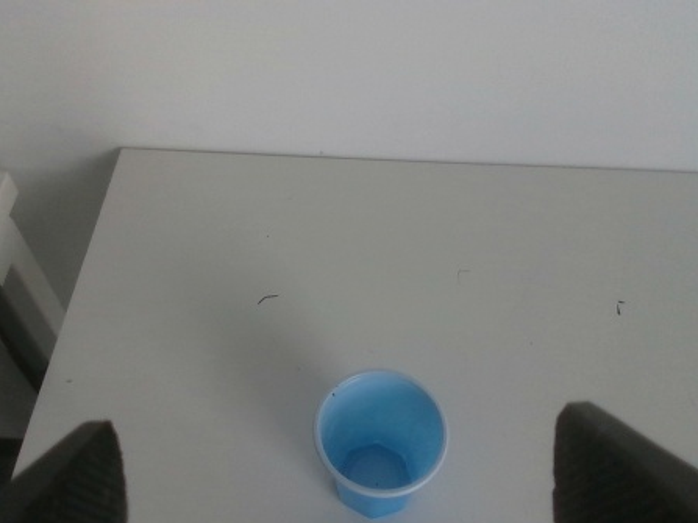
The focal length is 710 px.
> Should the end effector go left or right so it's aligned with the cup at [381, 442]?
right
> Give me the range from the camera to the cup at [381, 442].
457 millimeters
